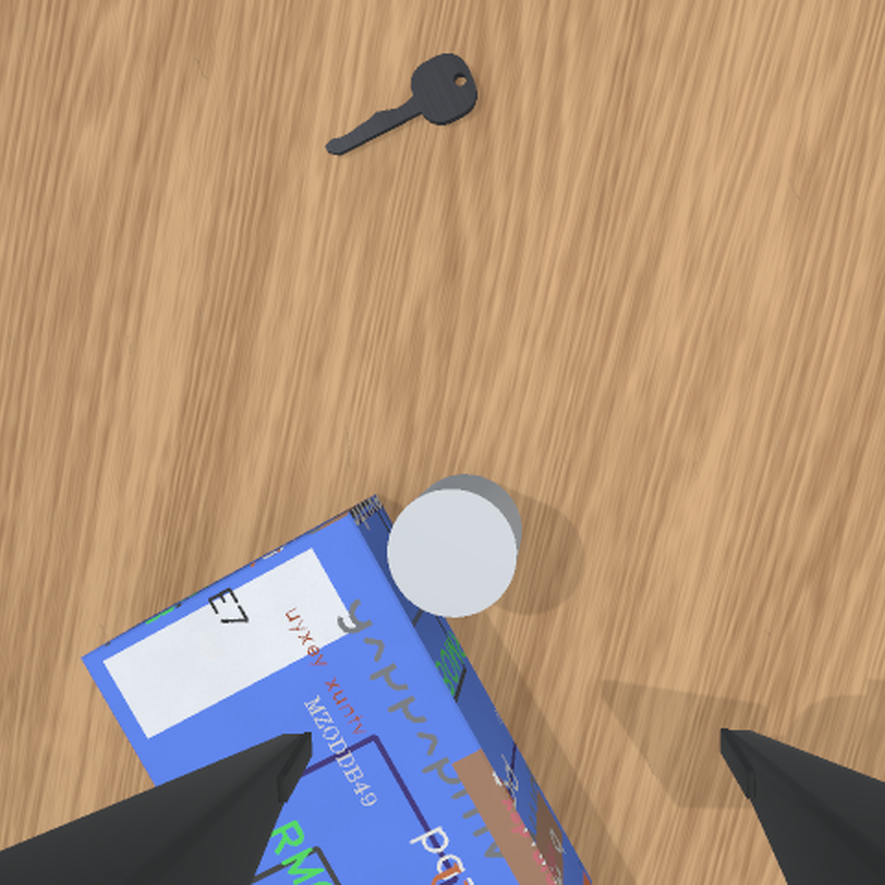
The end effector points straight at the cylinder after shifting 1 in left and 1 in up.
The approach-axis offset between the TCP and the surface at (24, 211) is 5 in.
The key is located 8 in from the end effector's fingertips.
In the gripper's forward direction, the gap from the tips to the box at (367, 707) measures 3 in.
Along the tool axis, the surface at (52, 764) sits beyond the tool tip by 5 in.
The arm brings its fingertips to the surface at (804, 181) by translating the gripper 4 in right, 5 in up and 4 in forward.
